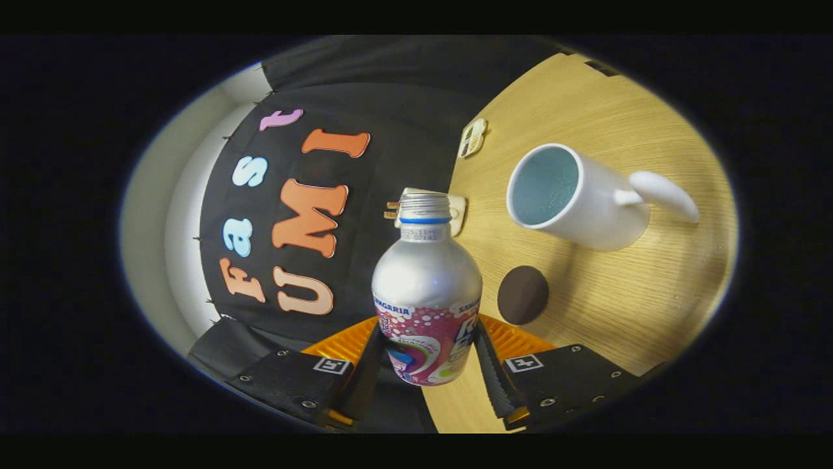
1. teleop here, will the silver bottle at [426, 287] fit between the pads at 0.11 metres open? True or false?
True.
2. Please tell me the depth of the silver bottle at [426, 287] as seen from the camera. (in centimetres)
9.5 centimetres.
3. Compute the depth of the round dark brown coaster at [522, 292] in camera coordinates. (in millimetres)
194 millimetres.
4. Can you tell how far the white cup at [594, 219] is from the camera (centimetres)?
7.8 centimetres.
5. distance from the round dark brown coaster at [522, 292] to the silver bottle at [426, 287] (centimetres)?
14.4 centimetres.
